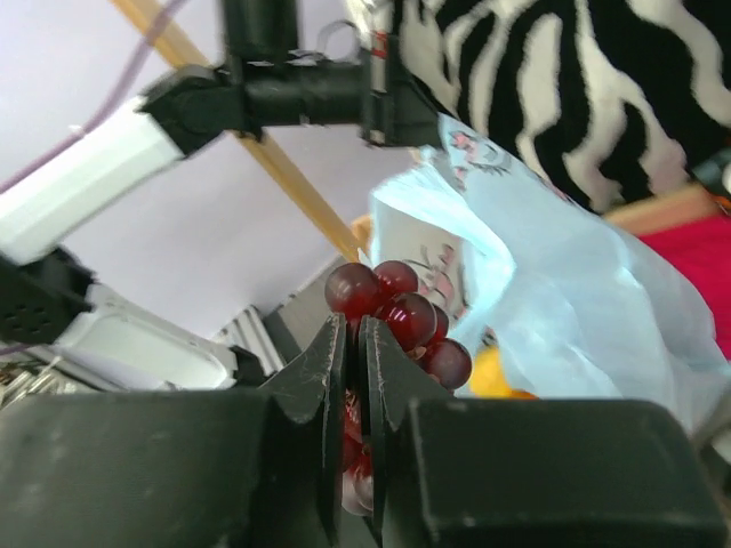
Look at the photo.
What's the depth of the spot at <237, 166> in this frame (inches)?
30.8 in.
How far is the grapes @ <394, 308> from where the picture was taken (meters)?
0.154 m.
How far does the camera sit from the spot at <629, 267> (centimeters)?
32.1 cm.
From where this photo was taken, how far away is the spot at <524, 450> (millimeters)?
32 mm.
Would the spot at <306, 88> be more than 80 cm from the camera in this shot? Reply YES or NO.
NO.
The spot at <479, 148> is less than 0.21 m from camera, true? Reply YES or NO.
NO.
